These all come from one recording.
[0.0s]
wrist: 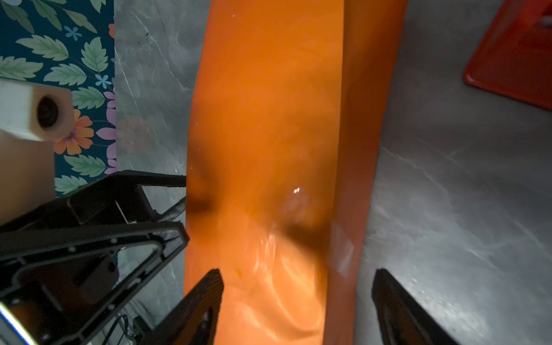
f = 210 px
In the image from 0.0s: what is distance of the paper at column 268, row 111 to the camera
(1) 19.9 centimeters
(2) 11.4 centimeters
(2)
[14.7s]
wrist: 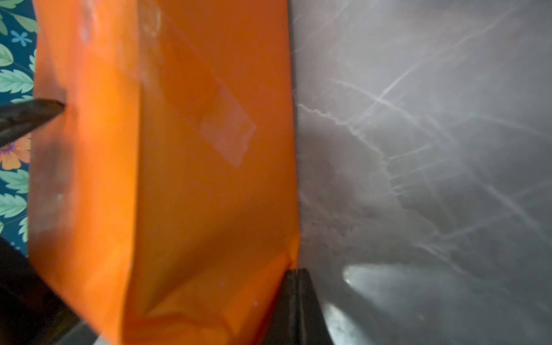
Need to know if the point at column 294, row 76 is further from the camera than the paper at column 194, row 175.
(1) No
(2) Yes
(2)
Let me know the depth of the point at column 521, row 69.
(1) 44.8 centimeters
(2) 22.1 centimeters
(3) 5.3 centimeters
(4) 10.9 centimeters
(3)
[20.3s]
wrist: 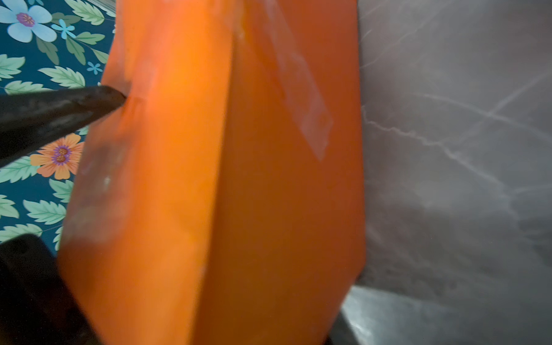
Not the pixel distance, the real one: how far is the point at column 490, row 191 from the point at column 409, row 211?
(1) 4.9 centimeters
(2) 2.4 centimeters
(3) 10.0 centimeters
(2)
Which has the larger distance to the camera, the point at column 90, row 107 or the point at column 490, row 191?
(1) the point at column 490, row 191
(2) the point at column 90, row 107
(2)
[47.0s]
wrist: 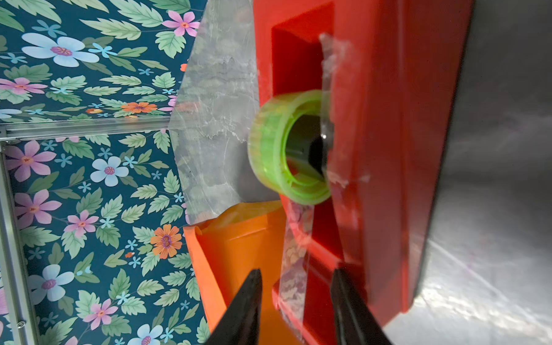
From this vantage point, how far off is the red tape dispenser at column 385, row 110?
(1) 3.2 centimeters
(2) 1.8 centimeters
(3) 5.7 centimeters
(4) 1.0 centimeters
(3)
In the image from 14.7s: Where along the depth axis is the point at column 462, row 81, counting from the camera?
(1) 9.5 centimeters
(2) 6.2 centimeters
(2)
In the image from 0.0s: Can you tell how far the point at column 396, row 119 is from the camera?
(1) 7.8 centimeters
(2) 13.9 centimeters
(2)
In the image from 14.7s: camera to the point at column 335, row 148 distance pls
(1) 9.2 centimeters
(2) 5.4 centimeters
(1)
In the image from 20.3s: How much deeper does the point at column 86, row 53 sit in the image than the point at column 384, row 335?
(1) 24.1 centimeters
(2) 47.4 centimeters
(2)
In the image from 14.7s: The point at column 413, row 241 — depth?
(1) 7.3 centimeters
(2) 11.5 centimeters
(1)
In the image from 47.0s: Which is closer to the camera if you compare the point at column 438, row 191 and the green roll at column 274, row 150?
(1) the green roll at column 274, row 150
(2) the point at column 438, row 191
(1)
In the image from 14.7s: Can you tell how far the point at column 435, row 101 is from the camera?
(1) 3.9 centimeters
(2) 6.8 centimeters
(2)
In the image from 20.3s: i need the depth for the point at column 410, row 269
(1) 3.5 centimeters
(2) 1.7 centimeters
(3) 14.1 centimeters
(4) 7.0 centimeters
(4)
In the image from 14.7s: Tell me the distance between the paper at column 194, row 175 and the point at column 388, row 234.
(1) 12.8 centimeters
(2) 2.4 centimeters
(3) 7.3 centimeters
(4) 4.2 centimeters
(3)
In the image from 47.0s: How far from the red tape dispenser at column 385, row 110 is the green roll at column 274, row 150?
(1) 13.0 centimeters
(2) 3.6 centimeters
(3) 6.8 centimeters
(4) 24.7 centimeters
(2)
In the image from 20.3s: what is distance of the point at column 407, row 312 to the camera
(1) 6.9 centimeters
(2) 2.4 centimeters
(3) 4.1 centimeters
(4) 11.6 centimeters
(1)
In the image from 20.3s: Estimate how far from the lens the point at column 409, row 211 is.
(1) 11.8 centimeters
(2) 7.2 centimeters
(2)
